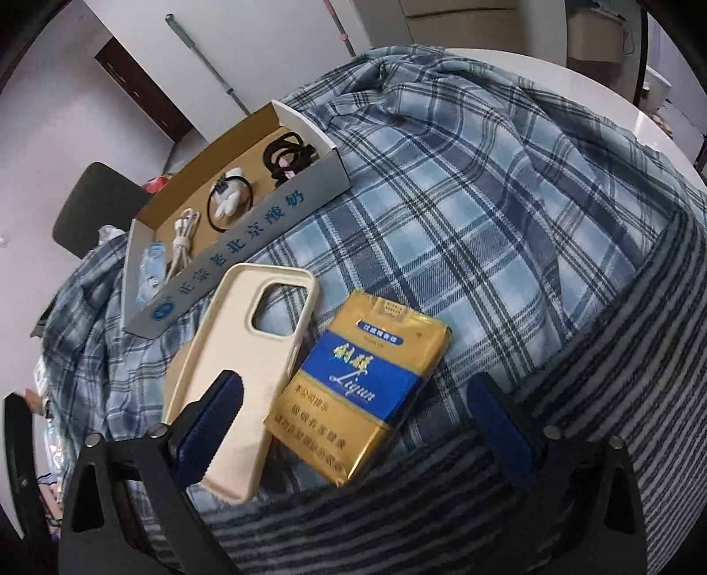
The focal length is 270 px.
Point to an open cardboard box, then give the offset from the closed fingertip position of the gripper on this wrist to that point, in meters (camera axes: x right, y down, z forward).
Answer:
(248, 230), offset (-0.076, -0.083, 0.054)

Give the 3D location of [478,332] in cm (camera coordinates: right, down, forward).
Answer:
(6.7, 1.9, 13.1)

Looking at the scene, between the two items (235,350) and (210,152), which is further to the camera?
(210,152)

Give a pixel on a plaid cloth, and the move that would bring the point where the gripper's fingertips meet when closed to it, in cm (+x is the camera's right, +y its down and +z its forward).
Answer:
(464,212), offset (7.2, -9.1, 3.2)

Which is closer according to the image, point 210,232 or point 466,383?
point 466,383

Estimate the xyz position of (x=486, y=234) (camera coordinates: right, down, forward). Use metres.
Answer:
(0.083, -0.038, 0.151)

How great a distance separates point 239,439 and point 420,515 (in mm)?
102

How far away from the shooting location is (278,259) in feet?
0.638

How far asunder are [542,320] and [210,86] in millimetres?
1415

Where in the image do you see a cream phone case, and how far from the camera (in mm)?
[250,369], 148 mm

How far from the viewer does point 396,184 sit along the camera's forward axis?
7.38 inches

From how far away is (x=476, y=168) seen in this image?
169 mm

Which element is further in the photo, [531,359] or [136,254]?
[136,254]

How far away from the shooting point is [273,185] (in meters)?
0.239

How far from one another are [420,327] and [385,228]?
3.28 inches

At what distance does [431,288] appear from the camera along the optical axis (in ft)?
0.493

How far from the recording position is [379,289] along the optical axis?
16.1 centimetres

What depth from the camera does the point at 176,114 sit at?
8.380 feet

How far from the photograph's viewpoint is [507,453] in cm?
6.5

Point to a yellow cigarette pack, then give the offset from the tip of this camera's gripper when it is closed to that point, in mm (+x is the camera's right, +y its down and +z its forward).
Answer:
(358, 389), offset (2, 5, -14)

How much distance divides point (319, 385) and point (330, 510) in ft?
0.211
